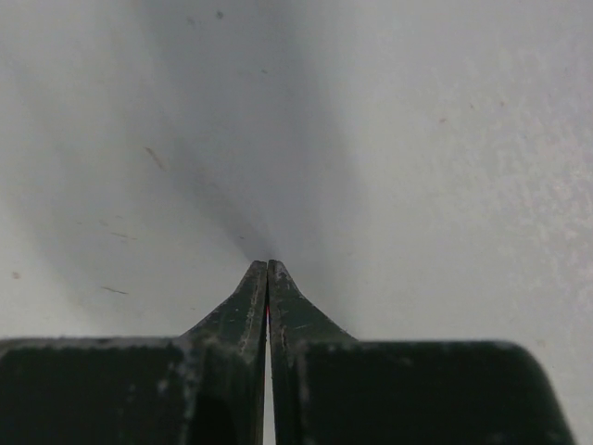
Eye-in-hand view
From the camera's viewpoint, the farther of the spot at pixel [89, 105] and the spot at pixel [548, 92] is the spot at pixel [89, 105].
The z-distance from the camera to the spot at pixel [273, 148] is 13.7 cm.
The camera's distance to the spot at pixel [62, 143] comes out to 15.6 cm.
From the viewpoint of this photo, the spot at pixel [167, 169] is 14.8 cm away.
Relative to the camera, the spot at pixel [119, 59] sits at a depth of 13.9 cm.
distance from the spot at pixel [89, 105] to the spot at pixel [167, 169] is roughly 3.9 cm
